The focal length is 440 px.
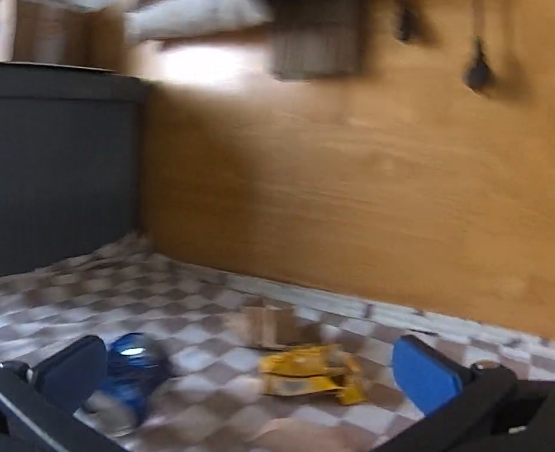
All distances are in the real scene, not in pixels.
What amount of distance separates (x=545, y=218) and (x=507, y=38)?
0.677ft

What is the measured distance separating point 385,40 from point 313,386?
0.41m

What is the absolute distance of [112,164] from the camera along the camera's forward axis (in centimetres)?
74.4

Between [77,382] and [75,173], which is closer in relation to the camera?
[77,382]

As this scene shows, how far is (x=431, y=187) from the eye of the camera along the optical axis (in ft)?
1.65

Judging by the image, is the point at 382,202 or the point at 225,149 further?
the point at 225,149

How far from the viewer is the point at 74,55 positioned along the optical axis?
0.87m

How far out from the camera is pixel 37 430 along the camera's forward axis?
0.06 metres

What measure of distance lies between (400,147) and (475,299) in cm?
20.5

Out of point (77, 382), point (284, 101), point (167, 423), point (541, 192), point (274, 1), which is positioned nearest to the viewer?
point (77, 382)

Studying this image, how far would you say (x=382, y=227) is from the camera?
0.55 metres

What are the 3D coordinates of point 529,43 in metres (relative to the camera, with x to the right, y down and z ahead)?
(0.286, -0.204, 0.409)

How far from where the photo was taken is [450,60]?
467mm

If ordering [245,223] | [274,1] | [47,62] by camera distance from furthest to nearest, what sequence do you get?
[47,62] → [245,223] → [274,1]

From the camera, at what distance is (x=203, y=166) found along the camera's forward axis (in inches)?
28.01

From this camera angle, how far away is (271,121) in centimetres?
62.4

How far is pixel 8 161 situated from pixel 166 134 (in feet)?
0.93

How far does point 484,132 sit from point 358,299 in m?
0.27

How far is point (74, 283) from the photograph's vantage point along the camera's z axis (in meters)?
0.64

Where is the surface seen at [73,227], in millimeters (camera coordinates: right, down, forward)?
(-345, 3, 691)

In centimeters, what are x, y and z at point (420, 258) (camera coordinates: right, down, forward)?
(17.6, 4.0, 52.4)

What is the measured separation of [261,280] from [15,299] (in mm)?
368

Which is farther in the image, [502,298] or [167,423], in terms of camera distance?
[502,298]
